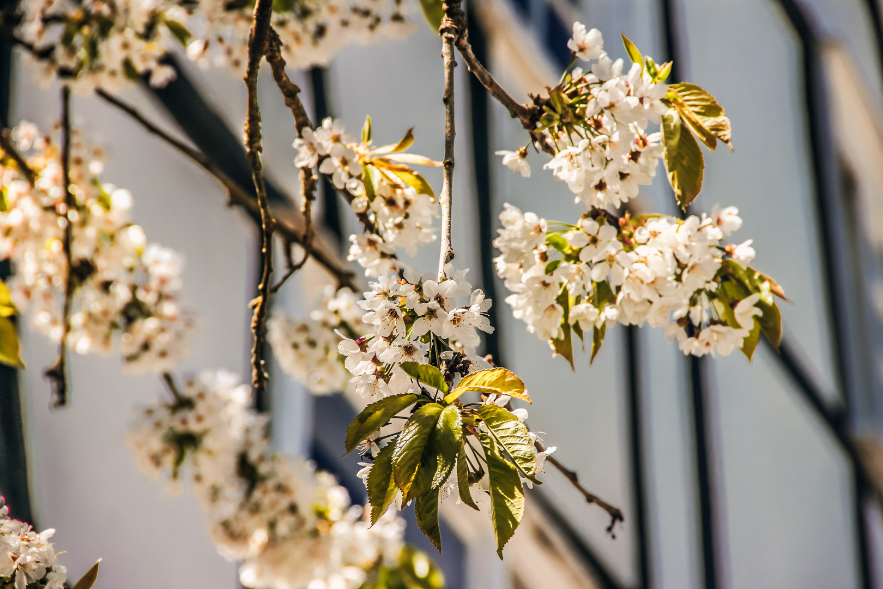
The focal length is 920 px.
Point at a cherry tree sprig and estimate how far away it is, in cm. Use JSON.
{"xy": [636, 281], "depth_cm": 49.0}
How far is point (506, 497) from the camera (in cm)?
38.3
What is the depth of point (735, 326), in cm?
51.6
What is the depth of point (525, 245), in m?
0.515
